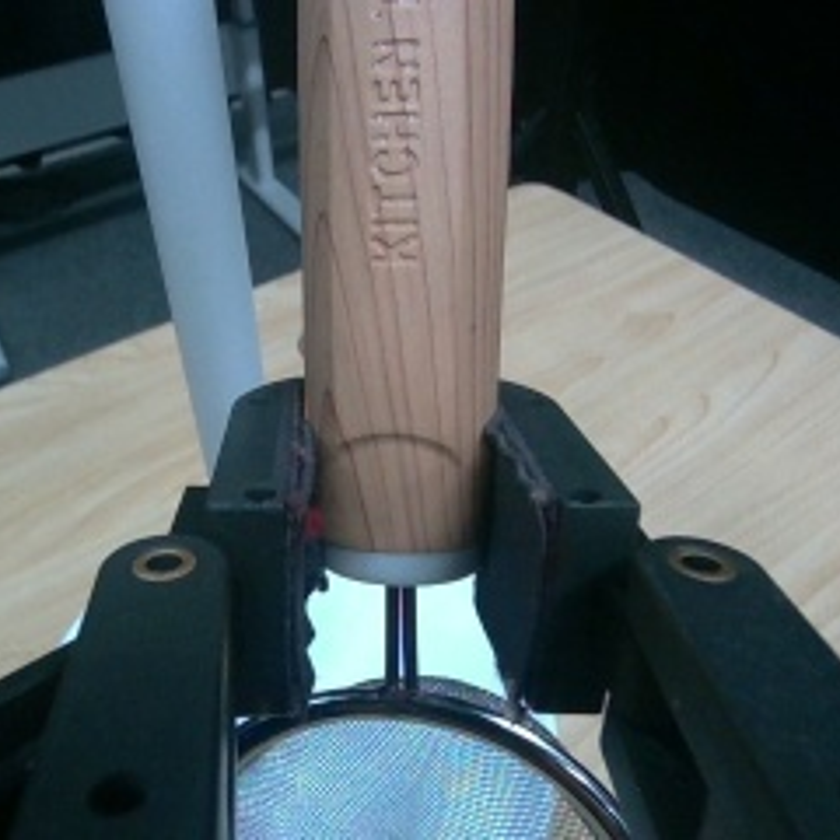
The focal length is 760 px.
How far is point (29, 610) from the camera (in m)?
0.35
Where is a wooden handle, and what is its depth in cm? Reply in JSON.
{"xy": [404, 71], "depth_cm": 8.1}
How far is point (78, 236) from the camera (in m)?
1.78
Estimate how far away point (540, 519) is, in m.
0.08
